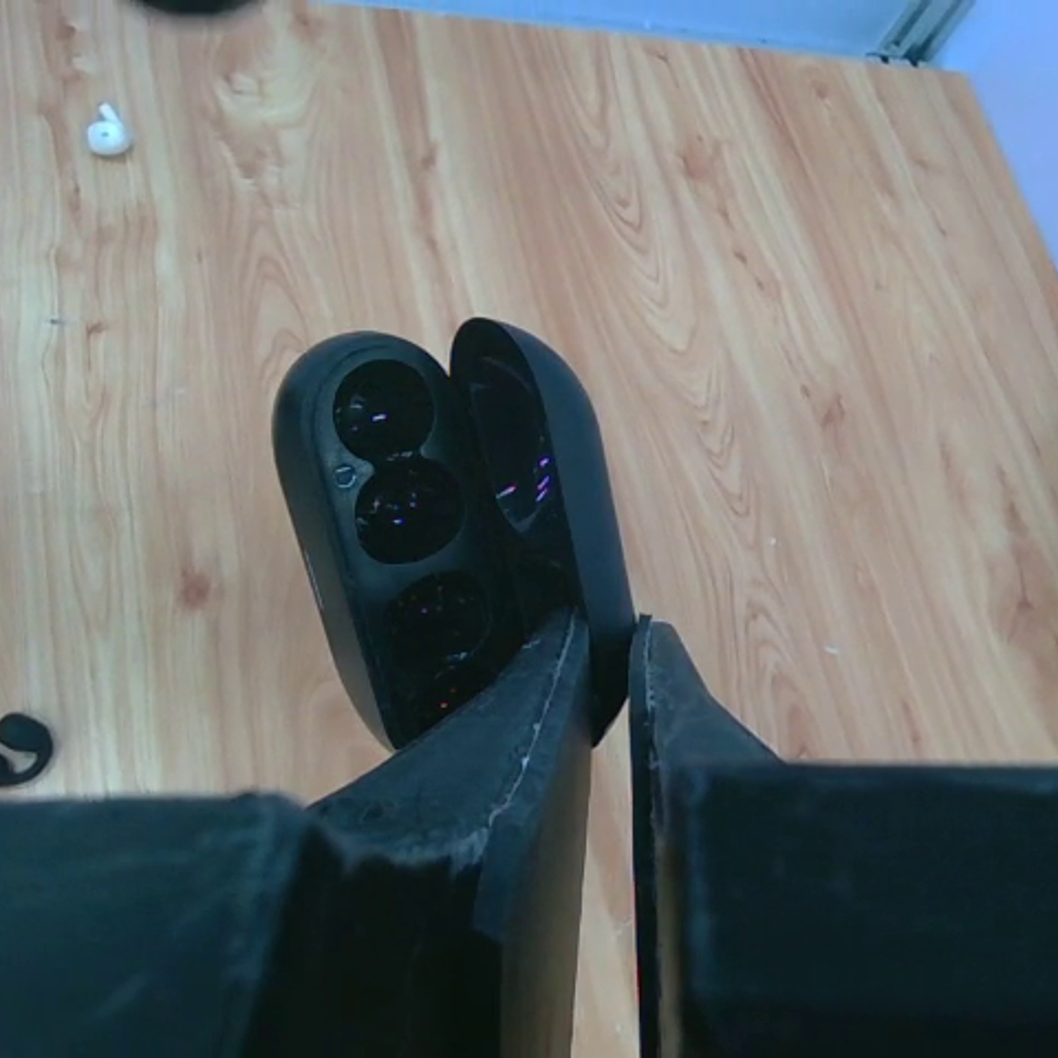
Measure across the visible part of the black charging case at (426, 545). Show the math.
True span ≈ 4.5 cm
Opposite edges: (307, 568), (613, 510)
Span in the image = √((613 - 307)² + (568 - 510)²) = 311 px
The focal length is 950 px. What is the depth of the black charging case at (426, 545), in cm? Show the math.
Distance = focal length × true span / span in the image = 950 × 4.5 / 311 = 13.7 cm
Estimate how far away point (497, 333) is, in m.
0.129
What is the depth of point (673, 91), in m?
0.616
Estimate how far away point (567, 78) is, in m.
0.585
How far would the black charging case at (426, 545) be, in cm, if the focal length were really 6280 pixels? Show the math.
Distance = focal length × true span / span in the image = 6280 × 4.5 / 311 = 90.9 cm
